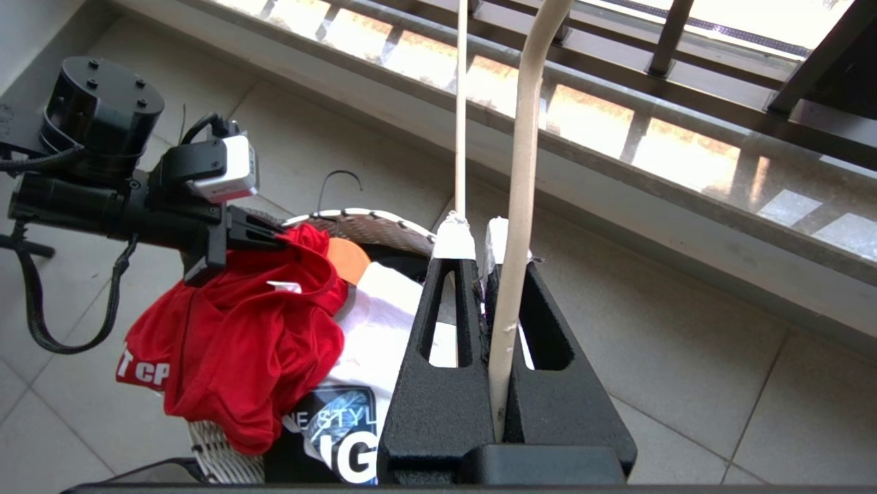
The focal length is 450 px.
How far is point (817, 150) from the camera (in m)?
0.457
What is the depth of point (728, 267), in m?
0.642
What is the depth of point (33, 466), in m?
0.897
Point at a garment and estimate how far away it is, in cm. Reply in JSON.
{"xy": [236, 342], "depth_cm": 39.1}
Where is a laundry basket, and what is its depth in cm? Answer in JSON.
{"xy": [370, 227], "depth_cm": 52.6}
